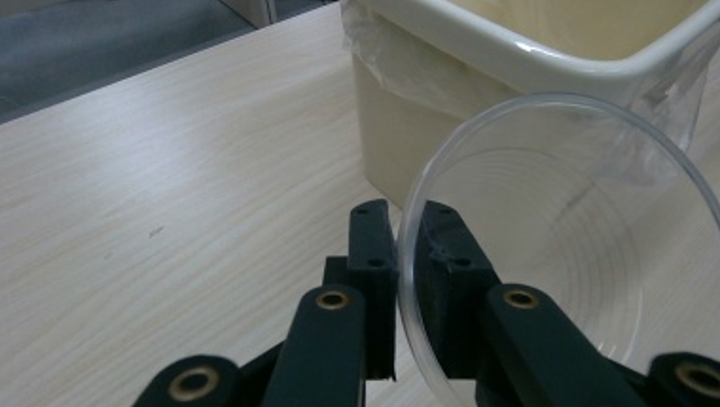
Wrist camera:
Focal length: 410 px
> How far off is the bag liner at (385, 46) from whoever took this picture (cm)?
Approximately 19cm.
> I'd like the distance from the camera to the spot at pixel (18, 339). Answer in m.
Approximately 0.23m.
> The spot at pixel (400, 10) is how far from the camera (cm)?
Approximately 18cm.
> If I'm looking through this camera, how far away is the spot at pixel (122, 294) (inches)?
Approximately 10in.
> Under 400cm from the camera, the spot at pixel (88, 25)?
Yes.
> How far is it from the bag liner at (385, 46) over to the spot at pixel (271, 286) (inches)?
Approximately 6in.
